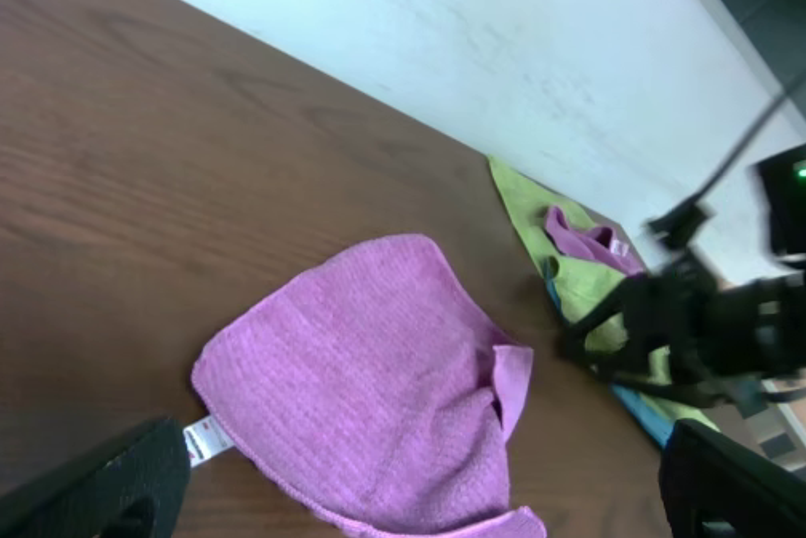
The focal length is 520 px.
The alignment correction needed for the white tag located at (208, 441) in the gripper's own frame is 115 mm left and 141 mm down.
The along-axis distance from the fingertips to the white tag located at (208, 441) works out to 140 mm.
